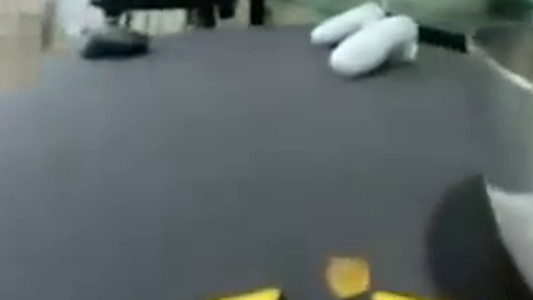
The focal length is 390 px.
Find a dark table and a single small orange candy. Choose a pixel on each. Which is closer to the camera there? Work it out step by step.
Dark table: at (87, 206), depth ~ 16.1 cm
Single small orange candy: at (348, 275), depth ~ 13.1 cm
Comparison: 13.1 < 16.1
Closer: single small orange candy
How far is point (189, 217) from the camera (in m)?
0.16
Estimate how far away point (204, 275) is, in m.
0.13
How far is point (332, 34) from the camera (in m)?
0.47
